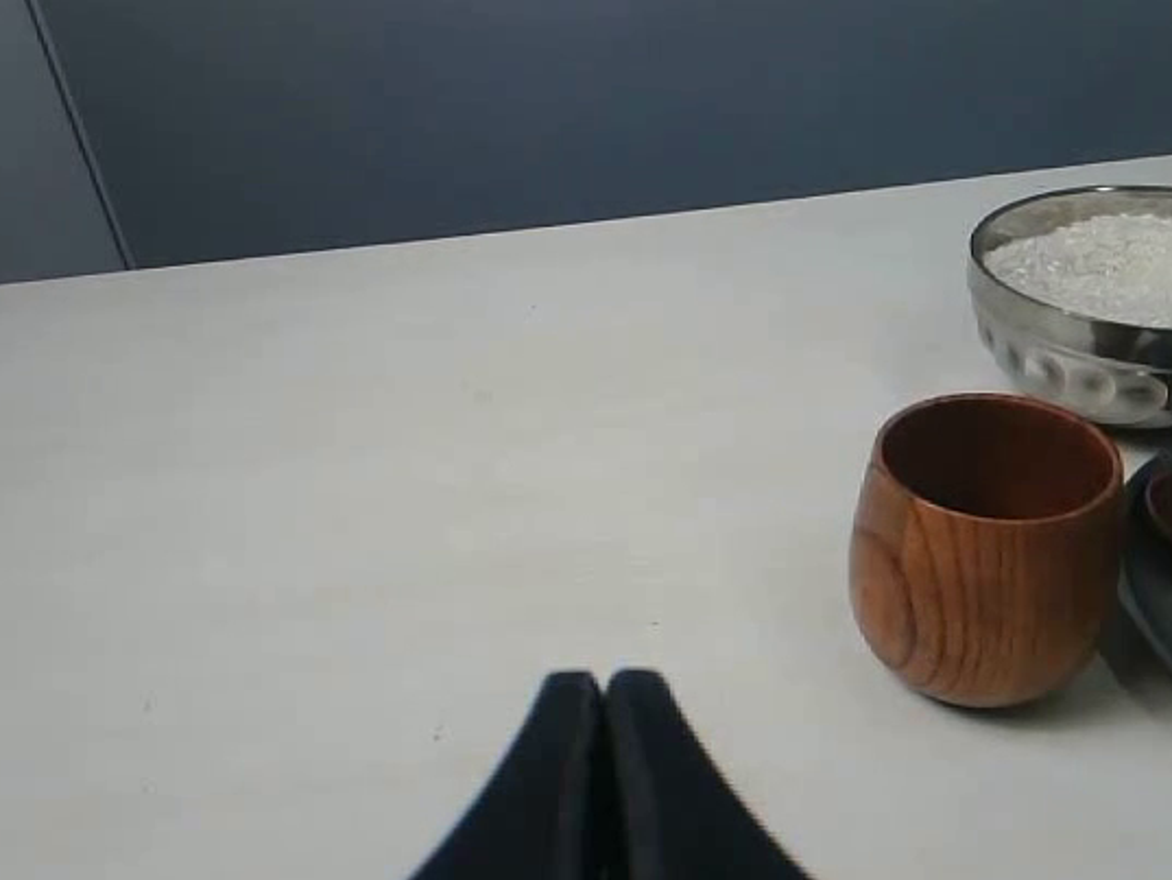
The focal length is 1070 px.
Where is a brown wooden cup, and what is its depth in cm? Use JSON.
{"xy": [970, 623], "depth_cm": 29.7}
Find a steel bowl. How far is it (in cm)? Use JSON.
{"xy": [1129, 374], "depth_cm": 39.5}
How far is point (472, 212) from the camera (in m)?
0.949
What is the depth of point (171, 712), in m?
0.357
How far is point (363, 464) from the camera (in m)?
0.471
